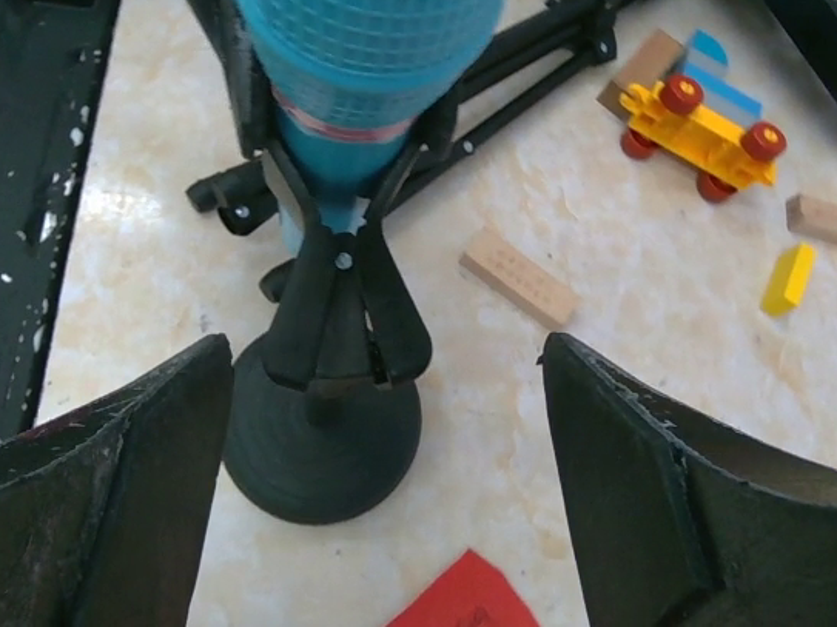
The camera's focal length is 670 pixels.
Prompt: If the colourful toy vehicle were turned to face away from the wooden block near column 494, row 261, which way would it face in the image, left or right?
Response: right

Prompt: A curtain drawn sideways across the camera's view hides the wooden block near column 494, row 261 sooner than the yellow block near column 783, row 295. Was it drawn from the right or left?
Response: left

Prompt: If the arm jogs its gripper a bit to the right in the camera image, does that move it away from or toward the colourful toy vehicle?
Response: toward

